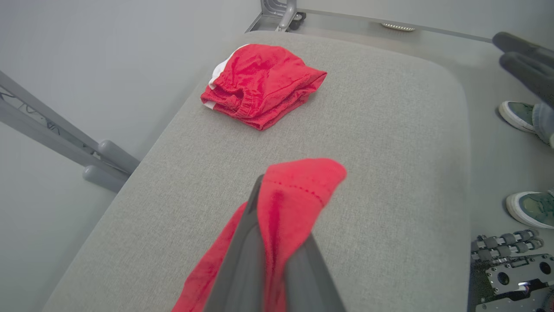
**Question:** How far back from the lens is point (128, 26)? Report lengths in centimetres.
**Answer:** Somewhere near 50.4 cm.

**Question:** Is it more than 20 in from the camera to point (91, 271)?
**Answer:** nope

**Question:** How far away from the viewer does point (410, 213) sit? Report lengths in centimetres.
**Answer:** I'd say 27.8 cm.

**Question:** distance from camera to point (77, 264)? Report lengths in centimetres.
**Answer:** Its depth is about 29.0 cm.

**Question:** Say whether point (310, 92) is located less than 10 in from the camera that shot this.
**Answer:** nope

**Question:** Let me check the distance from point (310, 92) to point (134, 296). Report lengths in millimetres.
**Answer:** Somewhere around 360 mm.

